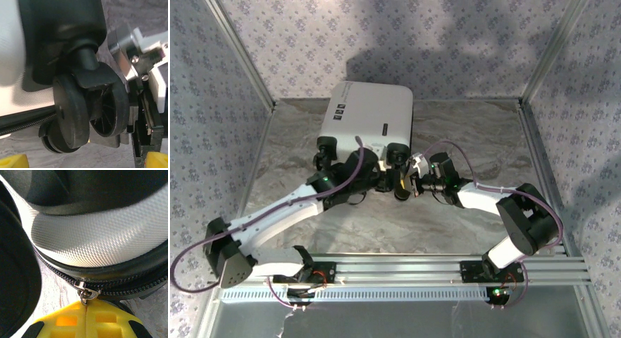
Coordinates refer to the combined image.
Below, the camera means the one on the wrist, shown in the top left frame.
How far in front of the tool tip does the caster wheel near x=72, y=119 sit along the tool axis, ignoring sideways offset?

Approx. 2.9 cm.

What's the sideways correction so the jaws line up with the caster wheel near x=72, y=119?

Left 0.9 cm.

Report the caster wheel near x=72, y=119's offset above or below the gripper's aim line in the gripper's own frame.

Up 0.9 cm.

